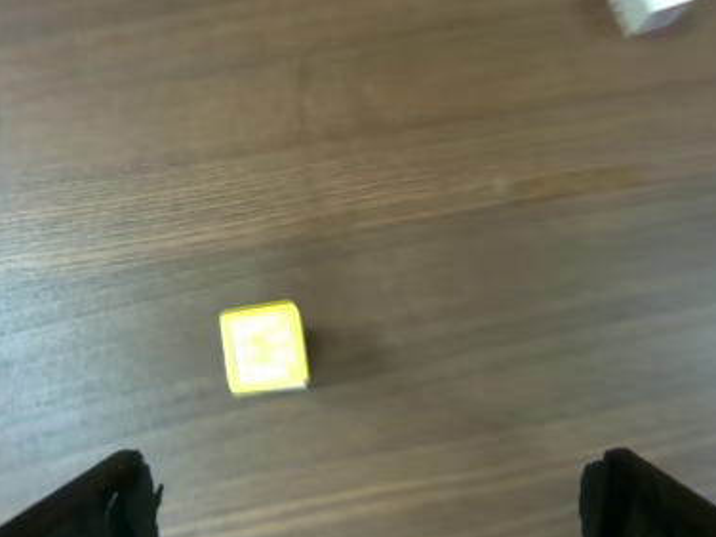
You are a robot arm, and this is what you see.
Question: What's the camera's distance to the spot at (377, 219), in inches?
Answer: approximately 13.5 inches

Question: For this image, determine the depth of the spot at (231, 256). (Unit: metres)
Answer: approximately 0.333 metres

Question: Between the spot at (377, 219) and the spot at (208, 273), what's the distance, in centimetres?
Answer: approximately 9.6 centimetres

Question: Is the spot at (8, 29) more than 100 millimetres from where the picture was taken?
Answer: yes

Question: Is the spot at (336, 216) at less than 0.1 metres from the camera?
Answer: no

